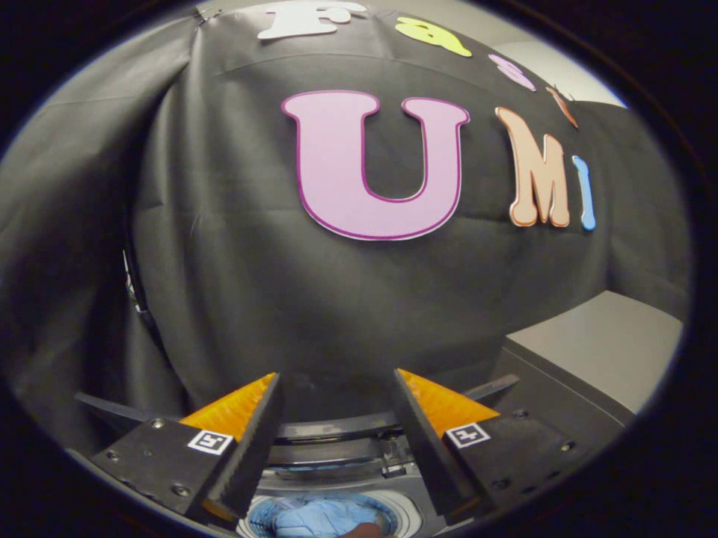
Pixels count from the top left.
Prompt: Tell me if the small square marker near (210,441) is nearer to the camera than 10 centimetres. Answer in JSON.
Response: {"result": true}

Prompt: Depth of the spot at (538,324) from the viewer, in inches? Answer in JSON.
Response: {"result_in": 8.9}

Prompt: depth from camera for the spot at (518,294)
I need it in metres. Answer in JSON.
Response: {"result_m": 0.462}

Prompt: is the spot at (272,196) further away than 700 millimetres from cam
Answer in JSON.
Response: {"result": false}

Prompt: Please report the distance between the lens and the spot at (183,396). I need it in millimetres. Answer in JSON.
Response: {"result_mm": 279}

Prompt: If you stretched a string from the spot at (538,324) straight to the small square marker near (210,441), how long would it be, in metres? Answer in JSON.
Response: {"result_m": 0.319}

